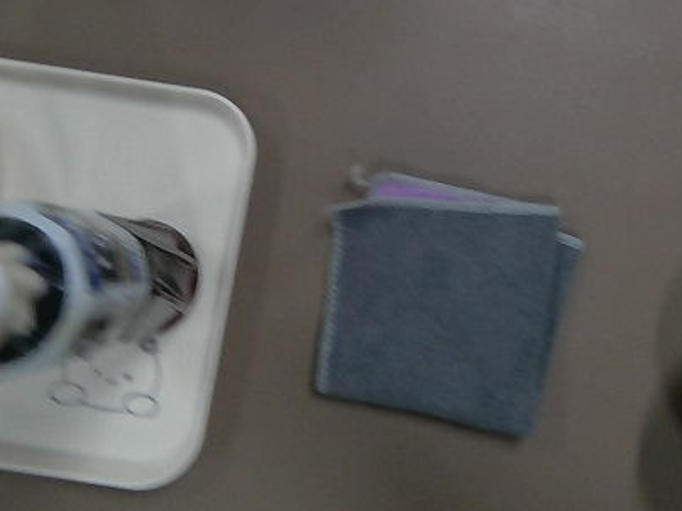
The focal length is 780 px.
The depth of the point at (55, 230) is 29.9 cm.
Measured point to point, the point at (126, 159) and the point at (654, 136) are 30.4 cm apart.
The Euclidean distance from the point at (298, 34) to the point at (24, 439) measures 27.5 cm.
The distance between the camera and the point at (298, 34) comes out to 45.1 cm.
The straight-line distance between the point at (505, 83) and the point at (55, 230) is 26.6 cm.
Relative to the camera, the point at (654, 136) sits at a depth of 44.1 cm.
